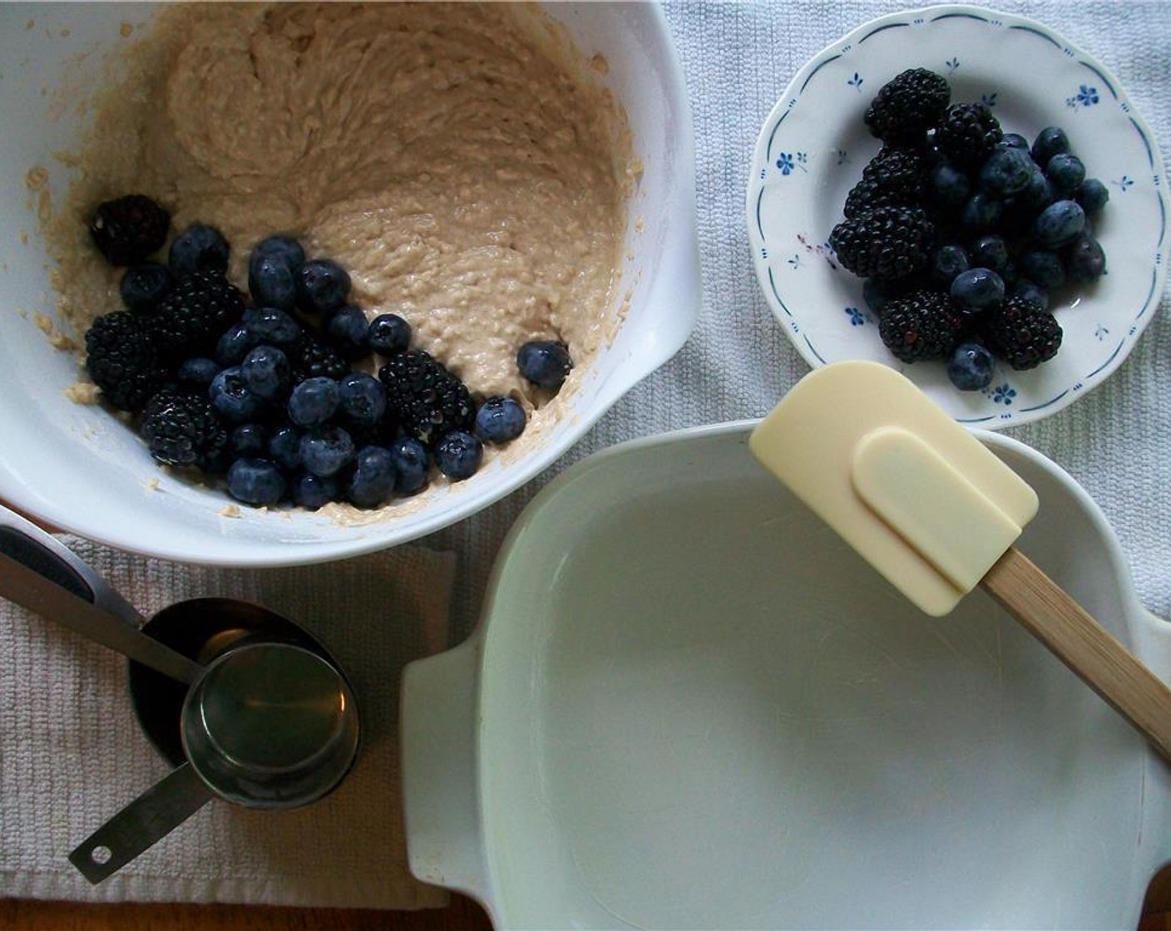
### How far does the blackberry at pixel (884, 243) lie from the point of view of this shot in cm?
52.2

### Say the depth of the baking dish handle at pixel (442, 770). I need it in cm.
49.1

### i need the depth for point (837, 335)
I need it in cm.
53.7

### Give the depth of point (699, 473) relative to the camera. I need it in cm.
52.7

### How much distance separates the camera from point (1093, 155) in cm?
55.4

